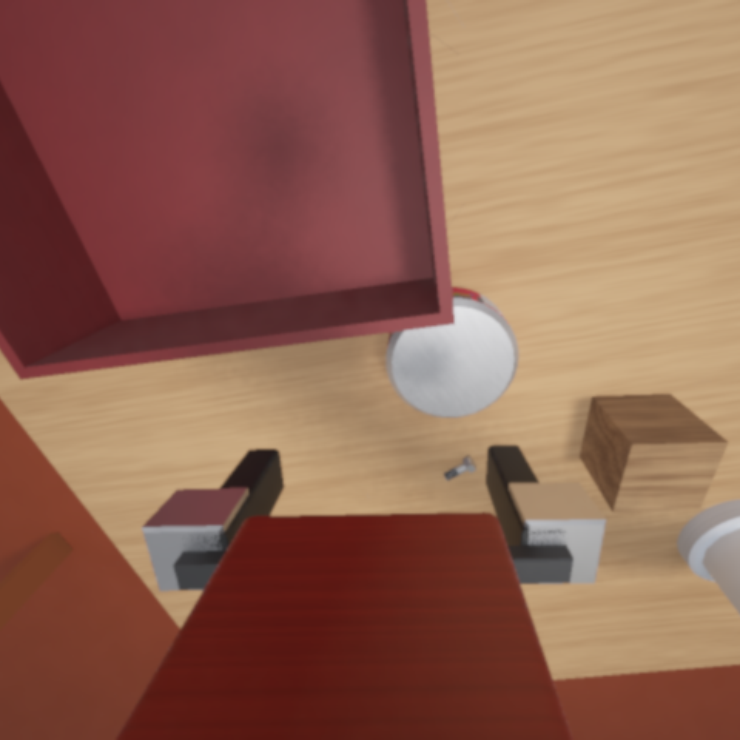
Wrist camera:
Question: Give me the fingertip distance to the bolt.
a) 4.4 cm
b) 8.6 cm
c) 16.8 cm
Answer: c

Question: How far should the end effector advance along its axis to be level with the bin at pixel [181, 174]?
a) 11.0 cm
b) 5.8 cm
Answer: a

Question: How far should you strafe to line up with the bin?
a) 12.2 cm to the right
b) 12.2 cm to the left
Answer: b

Question: does the tool need to go right to center on the cube
a) No
b) Yes
Answer: b

Question: Measured only along the gripper's pointing direction, how far away from the fingertips is the can?
a) 5.6 cm
b) 3.4 cm
c) 9.2 cm
Answer: c

Question: Say the move that gets the fingers lined up with the can.
a) 4.0 cm to the right, 1.9 cm up
b) 4.0 cm to the left, 1.9 cm up
Answer: a

Question: Which way is the spot at pixel [679, 370], left or right of the gripper jaws?
a) right
b) left
Answer: a

